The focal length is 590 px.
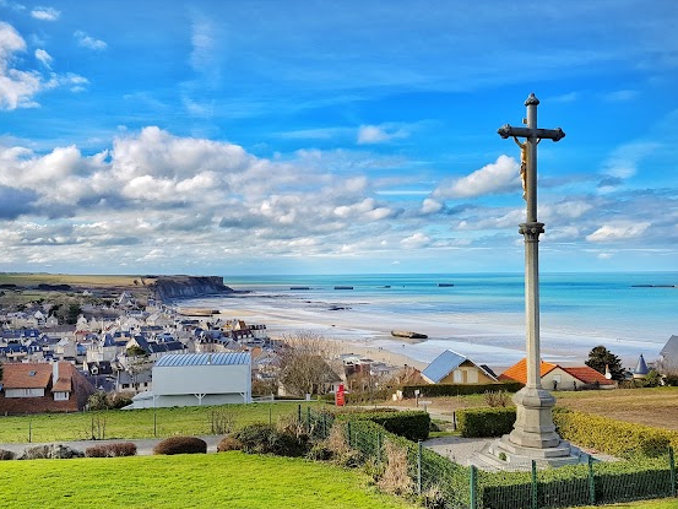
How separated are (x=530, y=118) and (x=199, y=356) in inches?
1116

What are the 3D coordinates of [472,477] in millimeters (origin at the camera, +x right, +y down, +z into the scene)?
(2278, 3815, 10139)

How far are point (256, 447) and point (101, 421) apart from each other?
16.1 m

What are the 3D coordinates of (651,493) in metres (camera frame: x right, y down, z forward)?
(5.86, 4.49, 11.24)

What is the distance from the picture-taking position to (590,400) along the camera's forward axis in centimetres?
2710

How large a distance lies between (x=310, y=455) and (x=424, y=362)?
38628 mm

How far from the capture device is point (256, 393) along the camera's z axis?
140 feet

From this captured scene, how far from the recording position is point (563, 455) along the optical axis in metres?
13.7

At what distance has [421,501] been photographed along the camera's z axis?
10992mm

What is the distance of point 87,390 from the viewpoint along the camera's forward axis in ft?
151

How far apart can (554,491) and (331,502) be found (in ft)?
13.3

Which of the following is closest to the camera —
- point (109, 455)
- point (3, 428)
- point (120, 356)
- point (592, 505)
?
point (592, 505)

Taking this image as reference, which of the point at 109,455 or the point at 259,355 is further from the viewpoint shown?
the point at 259,355

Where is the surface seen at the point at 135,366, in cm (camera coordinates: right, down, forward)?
(-1984, 1089, 5709)

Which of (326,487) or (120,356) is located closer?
(326,487)

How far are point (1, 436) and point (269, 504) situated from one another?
61.6ft

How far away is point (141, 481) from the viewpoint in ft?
39.7

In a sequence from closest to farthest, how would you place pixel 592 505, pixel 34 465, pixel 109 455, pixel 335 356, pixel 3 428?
pixel 592 505, pixel 34 465, pixel 109 455, pixel 3 428, pixel 335 356

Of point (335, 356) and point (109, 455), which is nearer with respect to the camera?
point (109, 455)

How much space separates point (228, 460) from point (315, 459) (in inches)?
85.2

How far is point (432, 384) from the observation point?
3575 centimetres

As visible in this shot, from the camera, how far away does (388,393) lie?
34.9 metres

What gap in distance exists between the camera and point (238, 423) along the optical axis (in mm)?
25116
